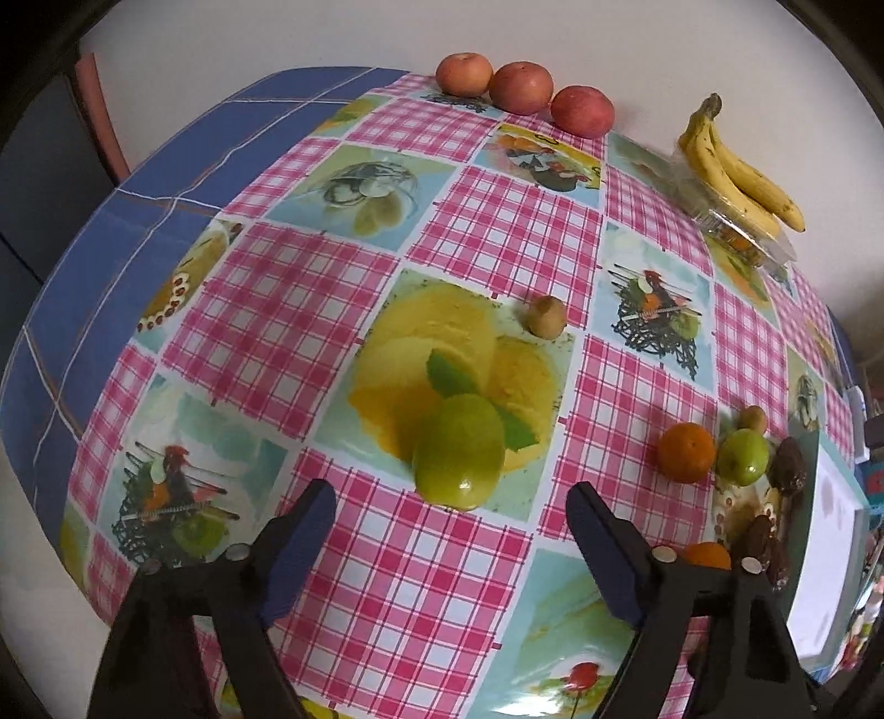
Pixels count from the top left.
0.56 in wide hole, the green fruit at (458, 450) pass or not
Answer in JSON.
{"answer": false}
